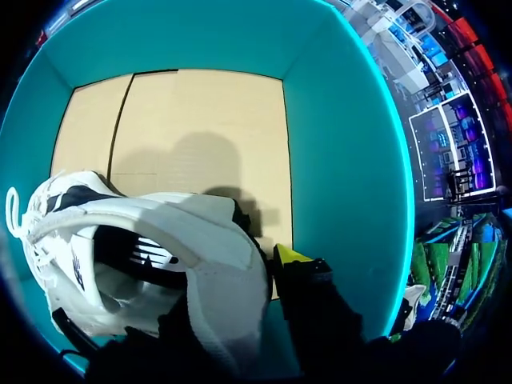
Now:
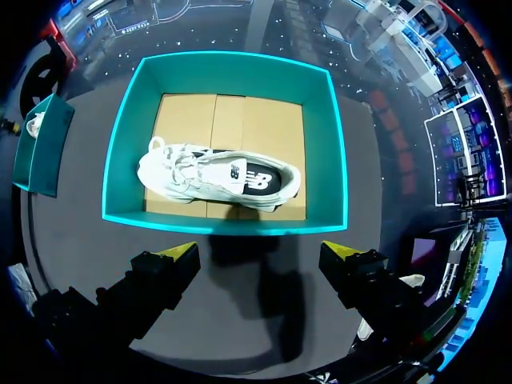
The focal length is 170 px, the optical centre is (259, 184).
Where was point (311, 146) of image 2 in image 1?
[304, 155]
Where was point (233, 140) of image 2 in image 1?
[147, 149]
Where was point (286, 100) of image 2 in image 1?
[252, 71]
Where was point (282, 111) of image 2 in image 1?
[245, 90]
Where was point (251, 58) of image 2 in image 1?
out of view
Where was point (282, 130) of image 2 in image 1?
[242, 125]
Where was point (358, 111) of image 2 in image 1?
hidden
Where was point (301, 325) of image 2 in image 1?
out of view
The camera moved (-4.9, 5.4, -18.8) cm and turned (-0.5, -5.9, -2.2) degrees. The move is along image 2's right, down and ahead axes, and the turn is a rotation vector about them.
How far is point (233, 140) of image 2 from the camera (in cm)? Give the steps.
In image 1: (147, 149)
Lens distortion: too large to triangulate
Estimated depth ~ 35.0 cm
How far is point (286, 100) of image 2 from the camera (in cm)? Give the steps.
In image 1: (252, 71)
Lens distortion: too large to triangulate
Estimated depth ~ 37.6 cm
